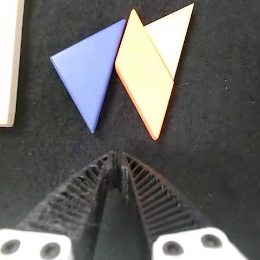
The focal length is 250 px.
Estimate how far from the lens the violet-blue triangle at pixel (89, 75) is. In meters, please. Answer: 0.135 meters or so.
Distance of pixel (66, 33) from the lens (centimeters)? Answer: It's roughly 14.5 centimeters from the lens.
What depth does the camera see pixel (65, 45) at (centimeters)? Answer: The depth is 14.4 centimeters.
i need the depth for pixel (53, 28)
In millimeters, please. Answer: Somewhere near 145 millimeters.
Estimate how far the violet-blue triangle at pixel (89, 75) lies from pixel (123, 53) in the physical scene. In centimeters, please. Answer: I get 2.3 centimeters.
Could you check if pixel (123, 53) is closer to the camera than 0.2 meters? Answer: yes
